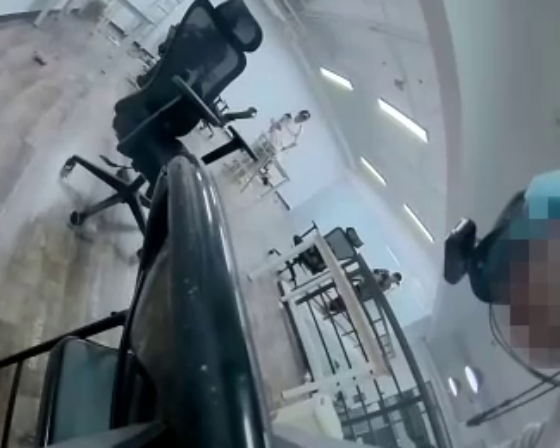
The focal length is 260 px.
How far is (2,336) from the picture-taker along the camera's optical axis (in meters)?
0.406

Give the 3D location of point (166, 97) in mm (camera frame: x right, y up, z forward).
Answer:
(-435, 553, 1021)

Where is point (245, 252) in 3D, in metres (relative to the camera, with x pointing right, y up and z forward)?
(-0.365, -0.302, 2.842)

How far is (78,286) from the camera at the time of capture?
0.760 metres

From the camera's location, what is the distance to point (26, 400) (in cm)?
36.2

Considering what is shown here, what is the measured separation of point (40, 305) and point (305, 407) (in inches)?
56.97

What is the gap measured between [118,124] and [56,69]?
58.63 inches

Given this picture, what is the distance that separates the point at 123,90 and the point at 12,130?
2.073 m

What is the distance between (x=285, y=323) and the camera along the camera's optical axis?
2.597 meters

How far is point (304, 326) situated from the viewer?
276.4 centimetres

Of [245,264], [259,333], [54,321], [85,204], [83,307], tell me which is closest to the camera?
[54,321]

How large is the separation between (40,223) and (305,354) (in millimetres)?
2538

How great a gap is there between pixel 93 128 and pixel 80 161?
68.6 centimetres

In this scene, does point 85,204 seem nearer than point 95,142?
Yes

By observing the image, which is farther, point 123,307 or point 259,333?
point 259,333

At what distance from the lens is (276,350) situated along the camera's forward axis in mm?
2029

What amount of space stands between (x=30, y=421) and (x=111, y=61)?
4164mm

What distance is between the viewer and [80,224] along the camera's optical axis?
3.081 feet

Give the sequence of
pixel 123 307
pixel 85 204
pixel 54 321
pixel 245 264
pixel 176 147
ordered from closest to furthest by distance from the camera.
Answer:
pixel 54 321 < pixel 123 307 < pixel 85 204 < pixel 176 147 < pixel 245 264

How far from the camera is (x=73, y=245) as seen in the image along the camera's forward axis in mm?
853

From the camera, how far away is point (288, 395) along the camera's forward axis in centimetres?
168.4

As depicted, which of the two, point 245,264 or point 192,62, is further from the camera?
point 245,264

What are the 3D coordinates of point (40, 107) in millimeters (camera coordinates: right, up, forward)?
(-1336, 819, 1154)
